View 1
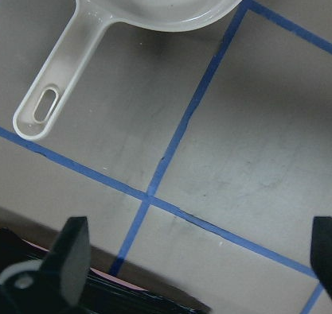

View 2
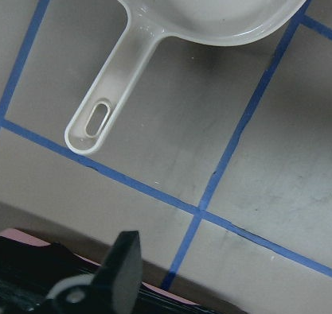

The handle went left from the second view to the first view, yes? yes
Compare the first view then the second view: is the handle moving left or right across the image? right
